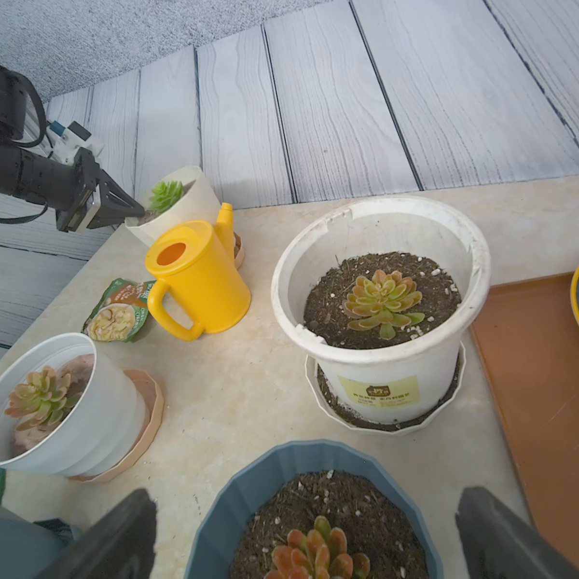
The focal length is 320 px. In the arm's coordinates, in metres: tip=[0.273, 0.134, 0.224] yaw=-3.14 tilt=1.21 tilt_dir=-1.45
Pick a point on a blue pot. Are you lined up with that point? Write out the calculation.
Blue pot: at (255, 491)
Spot straight below the gripper: (374, 555)
Offset right in the image: about -0.073 m
Offset up in the image: about 0.032 m
Image right, in the arm's axes = (cos(yaw), sin(yaw)) = (cos(-3.14), sin(-3.14)) = (-1.000, -0.002)
Image up, in the arm's axes = (-sin(yaw), cos(yaw)) = (0.002, -1.000)
Move = offset right * image right + offset up * image up = -0.073 * (-1.000, -0.002) + 0.032 * (0.002, -1.000) = (0.073, -0.032) m
Target = tip + move = (0.273, 0.134) + (0.073, -0.032) = (0.346, 0.102) m
Length of the move = sqrt(0.073^2 + (-0.032)^2) = 0.080 m
Lined up (within 0.02 m)? 0.080 >= 0.02, so no
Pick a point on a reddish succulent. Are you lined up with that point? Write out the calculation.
Reddish succulent: at (319, 551)
Spot straight below the gripper: (374, 555)
Offset right in the image: about -0.029 m
Offset up in the image: about 0.001 m
Image right, in the arm's axes = (cos(yaw), sin(yaw)) = (cos(-3.14), sin(-3.14)) = (-1.000, -0.002)
Image up, in the arm's axes = (-sin(yaw), cos(yaw)) = (0.002, -1.000)
Move = offset right * image right + offset up * image up = -0.029 * (-1.000, -0.002) + 0.001 * (0.002, -1.000) = (0.029, -0.001) m
Target = tip + move = (0.273, 0.134) + (0.029, -0.001) = (0.302, 0.133) m
Length of the move = sqrt(0.029^2 + (-0.001)^2) = 0.029 m
Lined up (within 0.02 m)? 0.029 >= 0.02, so no
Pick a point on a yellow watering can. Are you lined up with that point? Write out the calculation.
Yellow watering can: at (199, 286)
Spot straight below the gripper: (374, 555)
Offset right in the image: about -0.183 m
Offset up in the image: about 0.252 m
Image right, in the arm's axes = (cos(yaw), sin(yaw)) = (cos(-3.14), sin(-3.14)) = (-1.000, -0.002)
Image up, in the arm's axes = (-sin(yaw), cos(yaw)) = (0.002, -1.000)
Move = offset right * image right + offset up * image up = -0.183 * (-1.000, -0.002) + 0.252 * (0.002, -1.000) = (0.184, -0.252) m
Target = tip + move = (0.273, 0.134) + (0.184, -0.252) = (0.457, -0.118) m
Length of the move = sqrt(0.184^2 + (-0.252)^2) = 0.312 m
Lined up (within 0.02 m)? 0.312 >= 0.02, so no
